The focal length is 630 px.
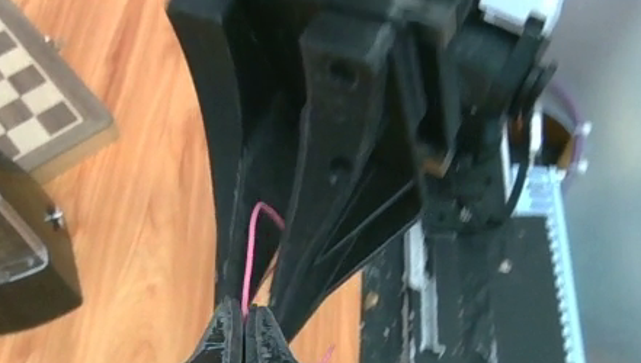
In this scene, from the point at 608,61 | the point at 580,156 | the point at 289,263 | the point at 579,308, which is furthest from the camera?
the point at 608,61

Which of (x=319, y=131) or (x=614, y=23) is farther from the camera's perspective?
(x=614, y=23)

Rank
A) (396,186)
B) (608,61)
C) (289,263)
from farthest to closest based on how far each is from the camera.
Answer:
(608,61) > (396,186) > (289,263)

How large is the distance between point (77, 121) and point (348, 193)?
1.444 feet

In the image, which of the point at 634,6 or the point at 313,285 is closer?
the point at 313,285

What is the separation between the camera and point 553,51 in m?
0.66

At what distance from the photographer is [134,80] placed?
62.2cm

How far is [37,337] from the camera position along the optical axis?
1.531 ft

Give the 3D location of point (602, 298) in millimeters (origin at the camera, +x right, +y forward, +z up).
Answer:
(221, 515, -94)

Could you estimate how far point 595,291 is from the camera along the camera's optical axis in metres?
0.52

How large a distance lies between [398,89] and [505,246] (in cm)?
38.9

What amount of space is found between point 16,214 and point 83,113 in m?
0.18

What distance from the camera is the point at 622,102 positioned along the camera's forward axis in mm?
632

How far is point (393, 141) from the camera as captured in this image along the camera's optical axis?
0.648 ft

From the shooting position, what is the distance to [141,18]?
672mm

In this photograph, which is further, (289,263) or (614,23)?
(614,23)

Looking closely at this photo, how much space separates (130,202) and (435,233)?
26.5 centimetres

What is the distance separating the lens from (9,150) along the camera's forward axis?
1.757 ft

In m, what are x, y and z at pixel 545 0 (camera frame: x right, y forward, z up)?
(0.149, 0.454, 0.120)

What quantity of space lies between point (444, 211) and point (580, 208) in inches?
4.68

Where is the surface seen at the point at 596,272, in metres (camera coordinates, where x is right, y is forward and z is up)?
(0.220, 0.527, -0.075)

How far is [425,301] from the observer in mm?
506

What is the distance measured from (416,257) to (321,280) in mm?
323
